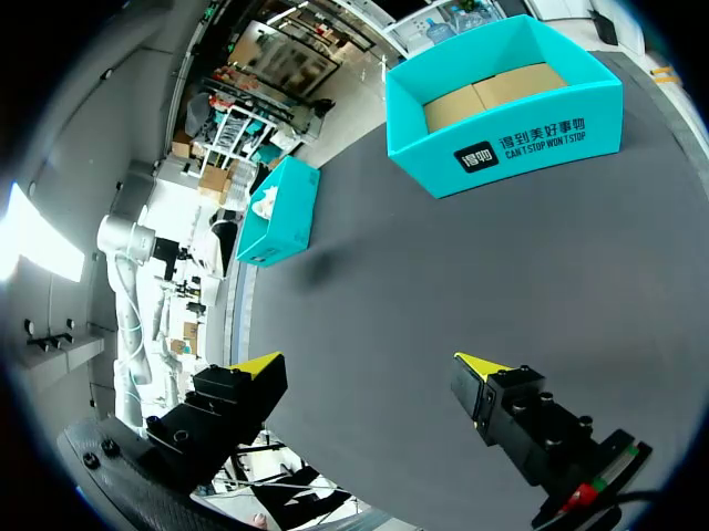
Of the two, the spot at x=535, y=370 and the spot at x=194, y=154, the one nearest the camera is the spot at x=535, y=370.
Between the spot at x=512, y=361 and the spot at x=295, y=407, the one more in the foreground is the spot at x=512, y=361.
The depth of the spot at x=263, y=159 is 128.2 inches.
